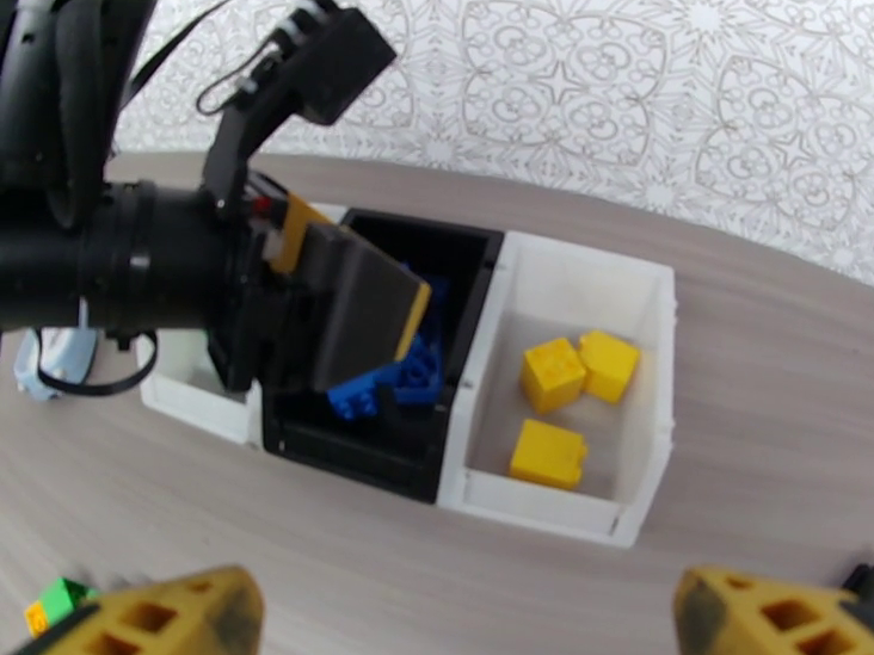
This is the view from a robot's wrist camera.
In a left-right flipped copy of this image, is the gripper to the left or right of the yellow lego at x=548, y=456?
Right
If the gripper must move away from the small yellow studded plastic brick at x=552, y=370, should it shift left or right in this view?
Left
